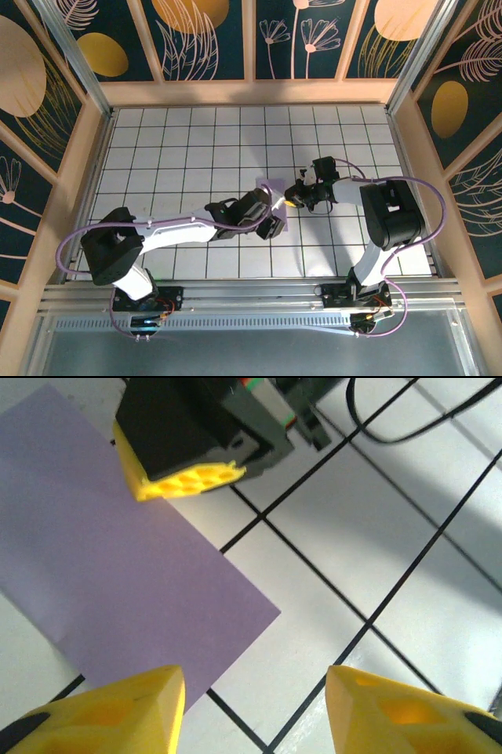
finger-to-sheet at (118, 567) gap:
121 mm.
